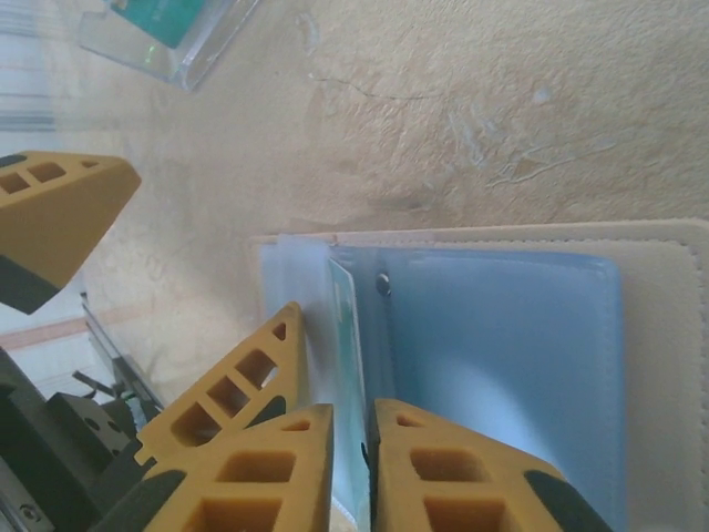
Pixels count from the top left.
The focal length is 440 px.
Input: I want to know how far the teal card at pixel (346, 344) is from the camera.
Output: Approximately 5.2 in.
Input: What distance is the card holder at pixel (499, 355) from the camera at?
Output: Approximately 4.0 in.
Input: distance from camera to point (249, 70)?
Output: Approximately 6.7 in.
Input: Point (579, 412) and point (260, 248): which of them is farther from the lens?
Output: Point (260, 248).
Input: How much farther from the camera is point (319, 99) than point (382, 431)?
Output: Approximately 2.6 in.
